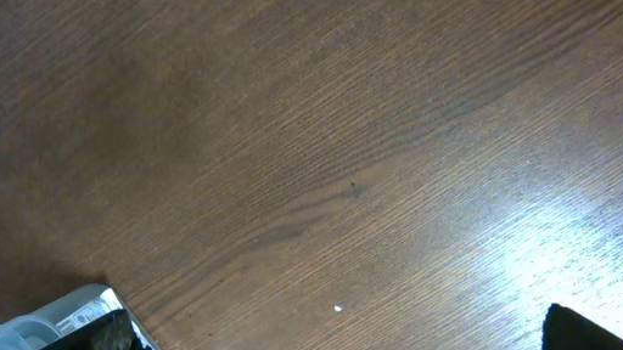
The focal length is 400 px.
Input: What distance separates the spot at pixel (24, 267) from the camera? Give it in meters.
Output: 0.277 m
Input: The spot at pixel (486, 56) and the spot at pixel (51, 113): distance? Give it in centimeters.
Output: 28.7 cm
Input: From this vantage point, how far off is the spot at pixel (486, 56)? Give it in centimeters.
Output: 25.3 cm
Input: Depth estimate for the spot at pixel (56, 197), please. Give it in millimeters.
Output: 272 mm
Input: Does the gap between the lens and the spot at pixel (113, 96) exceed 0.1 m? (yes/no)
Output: yes
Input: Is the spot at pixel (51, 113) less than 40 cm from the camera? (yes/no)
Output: yes
